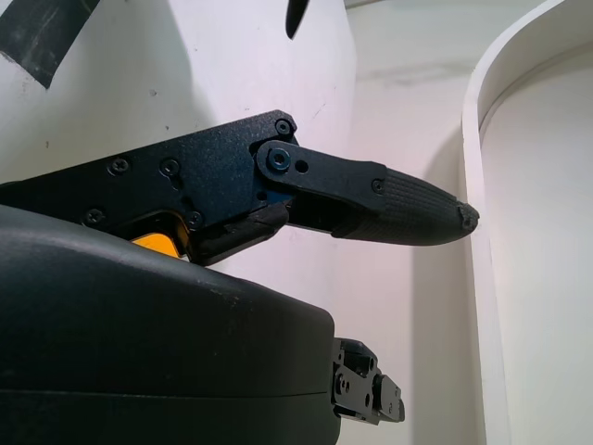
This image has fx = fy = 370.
Input: camera to the surface at 369,56 distance pls
I need it in inches. Roughly is fine. Just the number.
Output: 37
Input: How far back from the lens is the surface at 572,118 in inches? Roughly is fine. Just the number.
Output: 32
Input: How far into the scene is the surface at 546,94, counting from the camera in inches? Roughly is fine. Just the number.
Output: 34
Input: How much larger is the depth of the surface at 432,364 than that of the surface at 43,138 in inches? Roughly is fine. Just the number.
Output: 17
